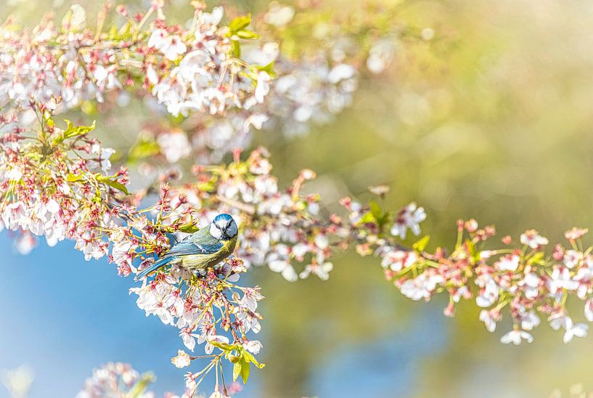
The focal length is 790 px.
[request] Need depth of the blue tit @ (201, 247) from the camera.
A. 68.1 cm
B. 144.5 cm
[reply] A
